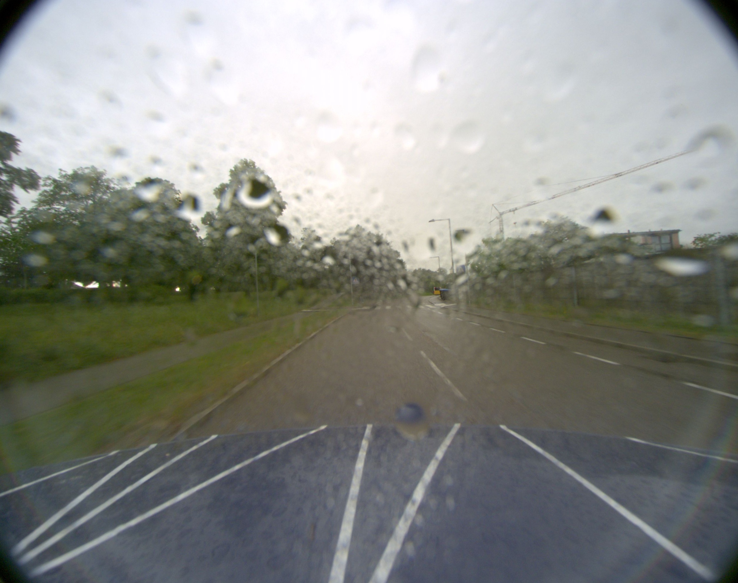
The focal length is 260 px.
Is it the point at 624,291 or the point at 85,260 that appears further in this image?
the point at 85,260

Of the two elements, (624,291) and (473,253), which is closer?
(624,291)

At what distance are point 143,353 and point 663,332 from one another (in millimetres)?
15232

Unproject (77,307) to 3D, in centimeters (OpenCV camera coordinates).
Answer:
(-1934, 86, 1710)

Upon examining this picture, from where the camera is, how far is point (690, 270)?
777cm

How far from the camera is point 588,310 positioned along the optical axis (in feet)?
37.0

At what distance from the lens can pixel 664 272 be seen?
334 inches

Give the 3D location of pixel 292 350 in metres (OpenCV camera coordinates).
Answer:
(-2.19, 1.57, 7.32)

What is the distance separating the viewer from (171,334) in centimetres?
893

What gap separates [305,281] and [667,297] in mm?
49986

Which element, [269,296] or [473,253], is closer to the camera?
[473,253]

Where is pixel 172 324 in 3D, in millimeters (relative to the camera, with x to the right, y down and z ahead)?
(-8134, 1218, 10657)

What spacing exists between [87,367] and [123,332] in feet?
8.89

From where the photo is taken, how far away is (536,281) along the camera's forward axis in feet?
49.0

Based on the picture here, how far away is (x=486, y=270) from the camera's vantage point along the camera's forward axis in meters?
29.9

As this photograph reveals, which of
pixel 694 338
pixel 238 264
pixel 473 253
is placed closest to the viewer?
pixel 694 338

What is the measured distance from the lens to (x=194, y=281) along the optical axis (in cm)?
4550

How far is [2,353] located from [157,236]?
17694 millimetres

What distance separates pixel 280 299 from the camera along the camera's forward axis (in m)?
30.6

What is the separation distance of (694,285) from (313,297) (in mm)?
32973

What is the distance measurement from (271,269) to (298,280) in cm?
1821

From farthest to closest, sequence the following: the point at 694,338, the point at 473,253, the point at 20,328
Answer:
the point at 473,253, the point at 20,328, the point at 694,338

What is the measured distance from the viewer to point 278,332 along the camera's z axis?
10.8 metres
